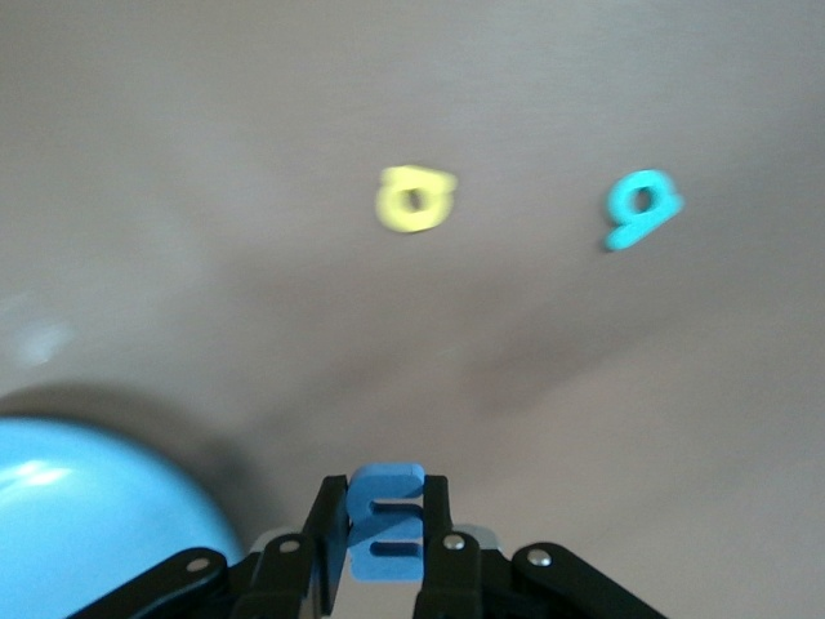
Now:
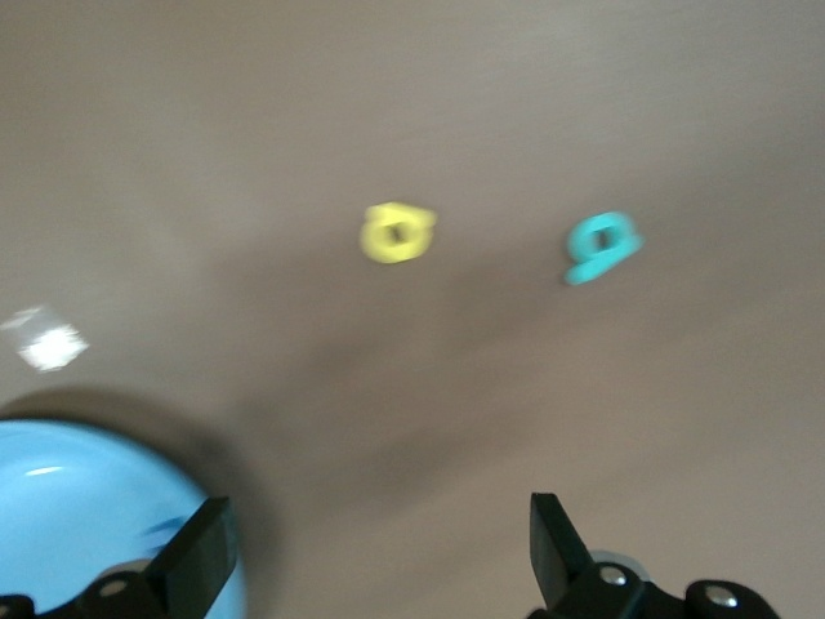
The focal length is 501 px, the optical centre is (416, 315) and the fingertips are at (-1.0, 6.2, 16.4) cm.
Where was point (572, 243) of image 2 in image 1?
[610, 203]
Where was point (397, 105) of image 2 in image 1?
[413, 57]
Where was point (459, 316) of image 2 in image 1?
[484, 290]
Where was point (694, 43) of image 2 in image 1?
out of view
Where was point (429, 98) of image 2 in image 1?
[448, 49]
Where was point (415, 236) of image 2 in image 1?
[434, 203]
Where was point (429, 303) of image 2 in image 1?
[451, 277]
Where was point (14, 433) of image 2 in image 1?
[4, 436]
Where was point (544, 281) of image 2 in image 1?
[578, 248]
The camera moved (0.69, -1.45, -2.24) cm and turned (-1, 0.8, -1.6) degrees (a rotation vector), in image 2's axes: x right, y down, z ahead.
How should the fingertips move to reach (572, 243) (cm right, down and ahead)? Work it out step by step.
Same point in image 1: (610, 203)
Lens distortion: small
Without the rotation = (610, 203) rotated by (1, -0.8, 1.6) degrees = (606, 200)
Parallax in y = 200 − 243 = -43 px
Pixels from centre = 200 − 315 = -115 px
Depth = (focal length × move down − pixels from centre × move ahead) / parallax = (501 × (-1.45) − (-115) × (-2.24)) / (-43) = (-726.45 − 257.6) / (-43) = -984.05 / (-43) = 22.9 cm
Right of the camera = (x − centre x) × depth / focal length = (572 − 416) × 22.9 / 501 = 7.1 cm
Down from the camera = (y − centre y) × depth / focal length = (243 − 315) × 22.9 / 501 = -3.3 cm
Offset = (right, down, depth) − fingertips = (7.1, -3.3, 22.9) − (-1.0, 6.2, 16.4) = (8.1, -9.5, 6.5) cm
Between the fingers? no
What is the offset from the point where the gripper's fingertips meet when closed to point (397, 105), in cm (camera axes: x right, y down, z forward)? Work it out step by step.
Same point in image 1: (413, 57)
Lens distortion: small
Without the rotation = (413, 57) rotated by (1, -0.8, 1.6) degrees = (413, 46)
Parallax in y = 46 − 105 = -59 px
Pixels from centre = 46 − 315 = -269 px
Depth = (focal length × move down − pixels from centre × move ahead) / parallax = (501 × (-1.45) − (-269) × (-2.24)) / (-59) = (-726.45 − 602.56) / (-59) = -1329.01 / (-59) = 22.5 cm
Right of the camera = (x − centre x) × depth / focal length = (397 − 416) × 22.5 / 501 = -0.9 cm
Down from the camera = (y − centre y) × depth / focal length = (105 − 315) × 22.5 / 501 = -9.4 cm
Offset = (right, down, depth) − fingertips = (-0.9, -9.4, 22.5) − (-1.0, 6.2, 16.4) = (0.1, -15.6, 6.1) cm
Between the fingers? no
